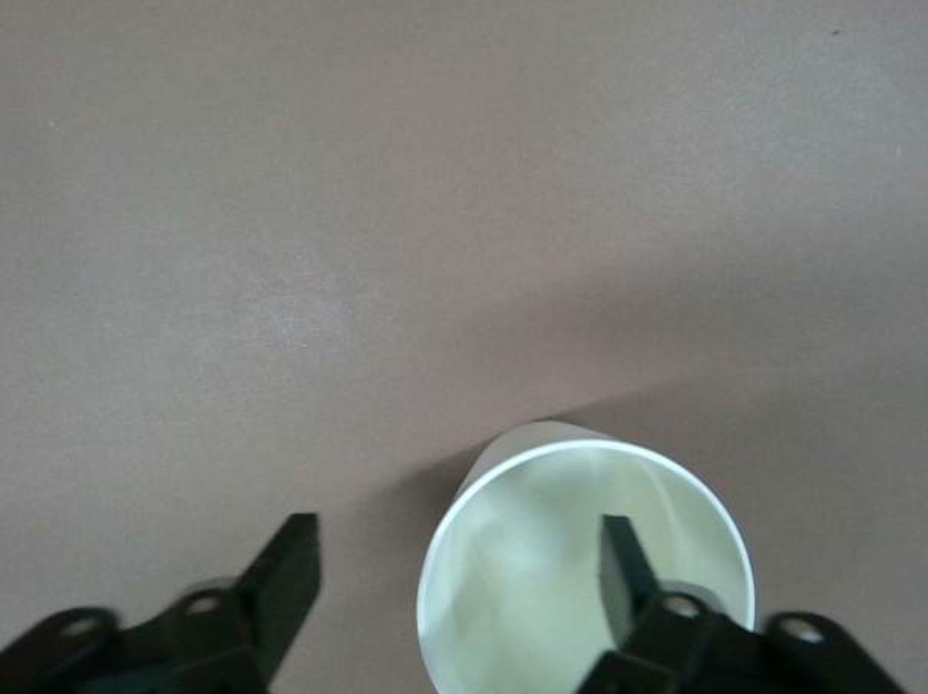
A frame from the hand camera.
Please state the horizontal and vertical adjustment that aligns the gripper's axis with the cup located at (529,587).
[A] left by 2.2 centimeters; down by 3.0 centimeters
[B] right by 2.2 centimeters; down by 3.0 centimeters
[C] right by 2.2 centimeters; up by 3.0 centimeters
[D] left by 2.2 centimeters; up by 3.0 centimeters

B

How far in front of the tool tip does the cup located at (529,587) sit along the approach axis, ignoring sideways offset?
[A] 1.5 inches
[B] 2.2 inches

A

